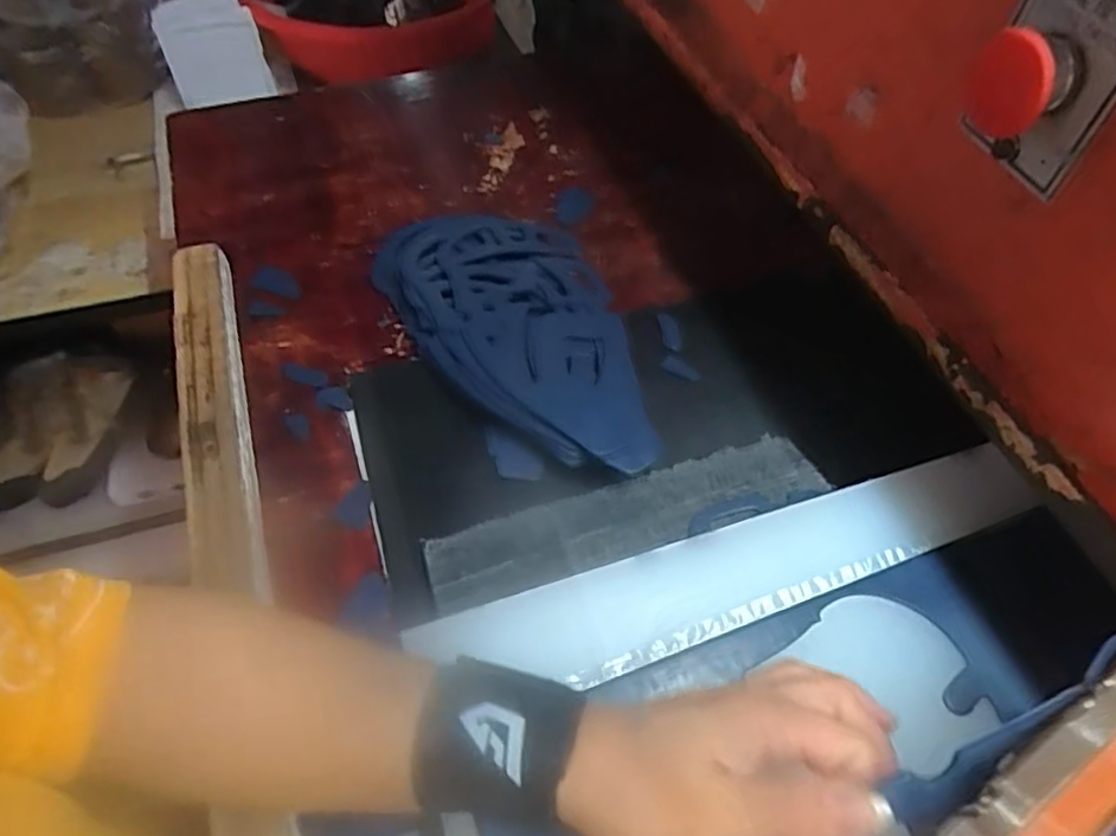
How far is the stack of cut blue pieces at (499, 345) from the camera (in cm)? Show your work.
Endpoints: (455, 215), (630, 476)
Real size ≈ 21.5 cm
Size in pixels = √((630 − 455)² + (476 − 215)²) = 314 px
Focal length ≈ 720 px
Depth = focal length × real size / size in pixels = 720 × 21.5 / 314 = 49.3 cm
